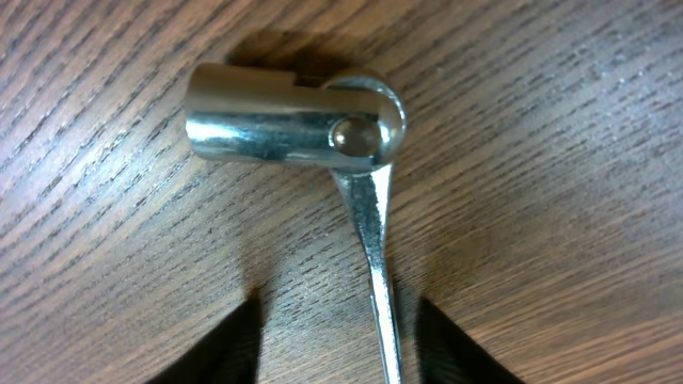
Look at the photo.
Query: How much deeper does the spot at pixel (77,331) sit in the image than the spot at pixel (561,120)? No need to be exact.
Result: Around 3 cm, I think.
Query: How much deeper does the spot at pixel (410,351) sit in the image than the spot at pixel (116,218)? No need to be exact.
Result: Around 2 cm, I think.
Query: Compute the depth of the spot at pixel (127,100) in camera coordinates. No need to be exact.
Result: Close to 7 cm.
Query: Check whether the distance from the camera to the spot at pixel (125,28) exceeds 5 cm.
Result: yes
Query: Compute the depth of the spot at pixel (514,56) in camera coordinates. No need to be exact.
Result: The camera is 6 cm from the spot at pixel (514,56).
Query: Report the point-to-point distance between the spot at pixel (561,120) and the spot at pixel (77,331). No need to be exact.
Result: Estimated: 14 cm.
